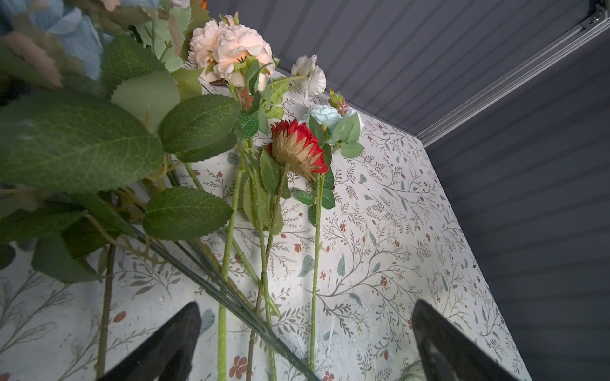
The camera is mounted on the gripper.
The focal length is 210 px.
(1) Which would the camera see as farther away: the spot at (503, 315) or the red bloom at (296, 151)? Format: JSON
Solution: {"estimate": "spot at (503, 315)"}
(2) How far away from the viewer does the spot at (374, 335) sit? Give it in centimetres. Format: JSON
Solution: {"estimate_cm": 29.4}
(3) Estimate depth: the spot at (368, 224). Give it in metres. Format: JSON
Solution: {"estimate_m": 0.387}
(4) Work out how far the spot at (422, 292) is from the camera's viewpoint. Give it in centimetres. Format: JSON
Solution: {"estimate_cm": 39.2}
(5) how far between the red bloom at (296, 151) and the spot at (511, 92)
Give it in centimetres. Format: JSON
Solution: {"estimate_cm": 71.9}
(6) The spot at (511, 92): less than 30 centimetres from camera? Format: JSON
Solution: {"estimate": false}
